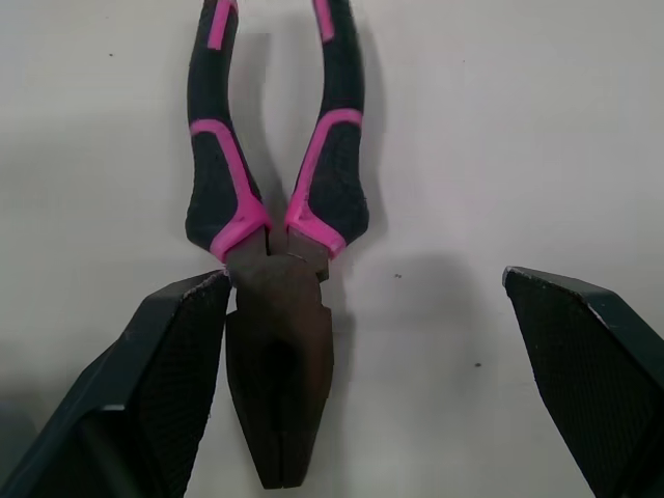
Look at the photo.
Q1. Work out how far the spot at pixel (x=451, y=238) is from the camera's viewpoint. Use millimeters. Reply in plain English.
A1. From the viewpoint of this photo, the spot at pixel (x=451, y=238) is 118 mm away.

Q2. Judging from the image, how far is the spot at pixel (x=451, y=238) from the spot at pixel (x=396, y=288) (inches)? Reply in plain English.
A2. The real-world distance between the spot at pixel (x=451, y=238) and the spot at pixel (x=396, y=288) is approximately 1 in.

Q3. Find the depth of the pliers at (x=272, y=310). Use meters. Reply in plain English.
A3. The estimated depth of the pliers at (x=272, y=310) from the camera is 0.09 m.

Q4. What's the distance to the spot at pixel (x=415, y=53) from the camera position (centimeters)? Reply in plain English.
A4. Seen from the camera, the spot at pixel (x=415, y=53) lies at a depth of 15 cm.

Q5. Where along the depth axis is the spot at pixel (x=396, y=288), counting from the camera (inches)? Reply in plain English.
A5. The distance from the camera to the spot at pixel (x=396, y=288) is 4 in.

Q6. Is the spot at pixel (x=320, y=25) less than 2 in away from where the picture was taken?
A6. no

